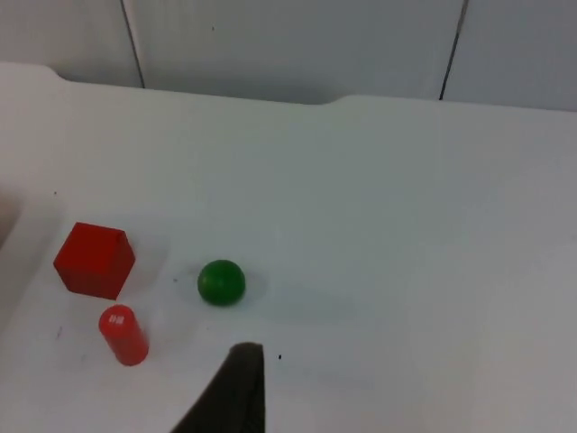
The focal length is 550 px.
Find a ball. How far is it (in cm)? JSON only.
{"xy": [221, 283], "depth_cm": 50.0}
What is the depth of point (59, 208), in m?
0.602
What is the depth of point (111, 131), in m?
0.682
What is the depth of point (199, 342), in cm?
50.1
